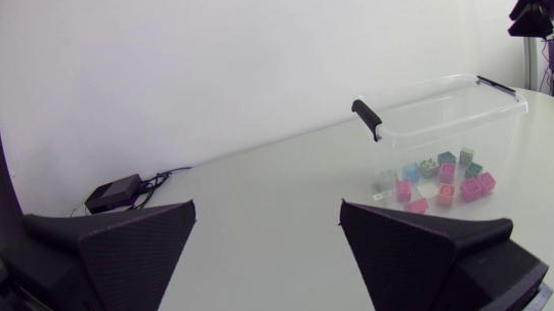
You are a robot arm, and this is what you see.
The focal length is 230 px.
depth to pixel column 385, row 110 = 38.3 cm
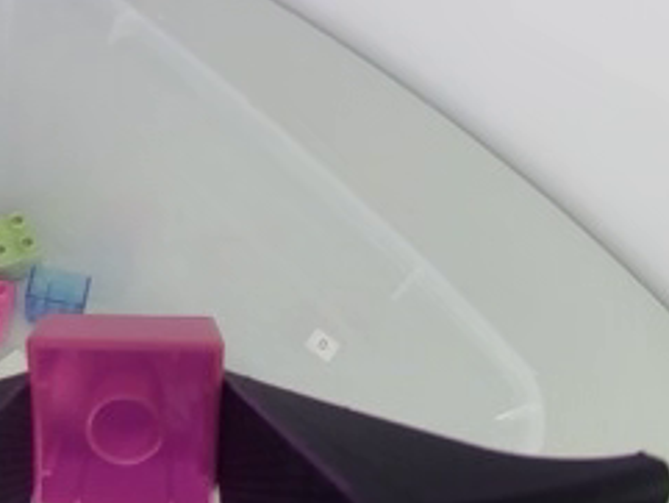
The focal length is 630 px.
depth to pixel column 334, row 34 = 56.3 cm
